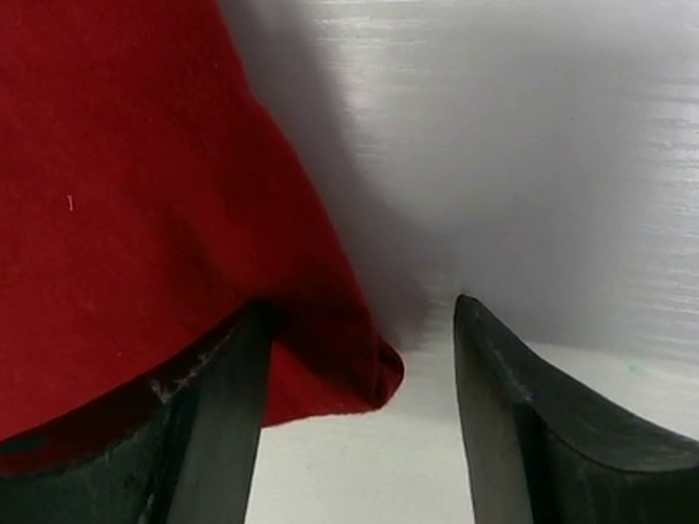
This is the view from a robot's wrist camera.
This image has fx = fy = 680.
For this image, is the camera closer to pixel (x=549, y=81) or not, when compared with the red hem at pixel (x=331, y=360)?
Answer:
Yes.
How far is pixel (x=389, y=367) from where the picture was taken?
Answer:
Pixel (x=389, y=367) sits about 159 millimetres away.
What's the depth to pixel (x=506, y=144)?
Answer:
It's roughly 123 millimetres from the lens.
